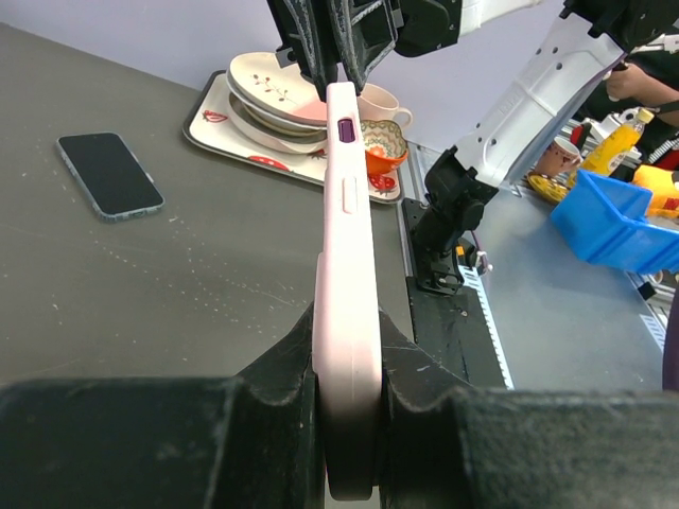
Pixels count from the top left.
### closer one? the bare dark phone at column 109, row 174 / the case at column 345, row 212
the case

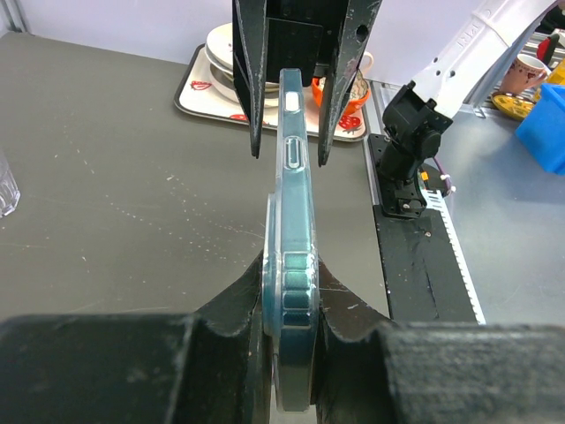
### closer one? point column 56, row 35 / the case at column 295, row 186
the case at column 295, row 186

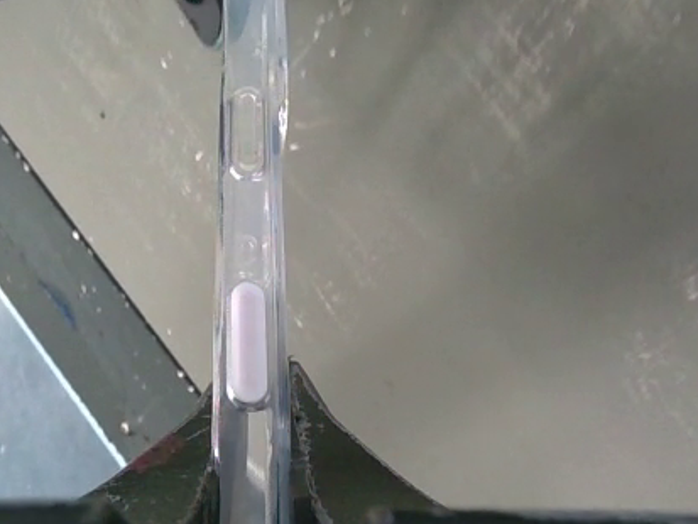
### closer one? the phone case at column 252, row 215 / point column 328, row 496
point column 328, row 496

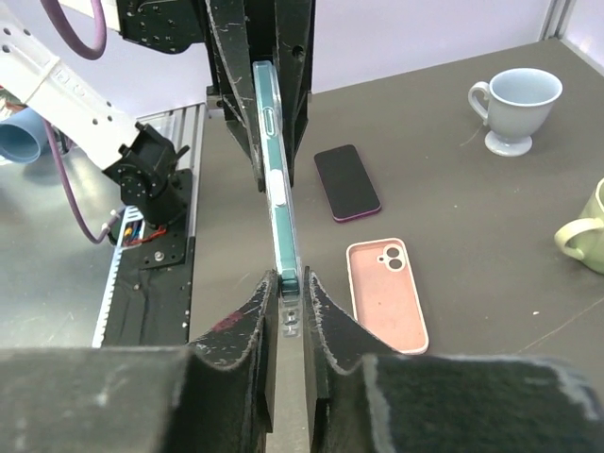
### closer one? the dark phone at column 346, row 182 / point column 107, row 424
point column 107, row 424

